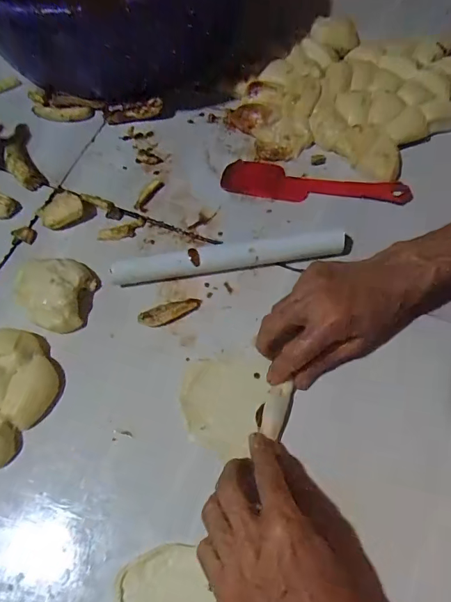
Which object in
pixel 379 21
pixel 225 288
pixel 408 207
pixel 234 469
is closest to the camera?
pixel 234 469

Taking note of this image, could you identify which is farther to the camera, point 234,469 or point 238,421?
point 238,421

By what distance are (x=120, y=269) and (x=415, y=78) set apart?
1.389 feet

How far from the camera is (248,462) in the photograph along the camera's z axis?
313 millimetres

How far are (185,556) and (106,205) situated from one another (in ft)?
1.141

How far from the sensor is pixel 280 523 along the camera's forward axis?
0.260 metres

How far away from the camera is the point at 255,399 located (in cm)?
36.3

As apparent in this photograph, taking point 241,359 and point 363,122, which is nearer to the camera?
point 241,359

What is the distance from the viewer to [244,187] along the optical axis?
47.1 cm

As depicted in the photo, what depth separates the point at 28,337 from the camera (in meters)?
0.376

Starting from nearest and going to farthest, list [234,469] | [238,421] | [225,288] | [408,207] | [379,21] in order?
[234,469]
[238,421]
[225,288]
[408,207]
[379,21]

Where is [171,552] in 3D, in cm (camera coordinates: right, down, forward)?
(-4.1, 19.2, 31.4)

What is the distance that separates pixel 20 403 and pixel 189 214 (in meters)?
0.250

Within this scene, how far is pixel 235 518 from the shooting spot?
27.7 centimetres

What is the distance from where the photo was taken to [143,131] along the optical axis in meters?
0.507

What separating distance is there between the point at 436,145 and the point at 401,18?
415 millimetres

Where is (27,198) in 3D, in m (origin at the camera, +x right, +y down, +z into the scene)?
(-0.227, -0.118, 0.471)

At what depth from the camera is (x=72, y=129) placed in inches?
20.46

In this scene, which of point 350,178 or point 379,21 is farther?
point 379,21

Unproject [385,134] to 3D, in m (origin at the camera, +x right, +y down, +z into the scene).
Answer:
(0.185, -0.192, 0.472)

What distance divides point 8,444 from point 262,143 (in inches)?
16.06

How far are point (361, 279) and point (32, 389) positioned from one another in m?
0.300

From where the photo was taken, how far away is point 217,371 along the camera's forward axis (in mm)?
376
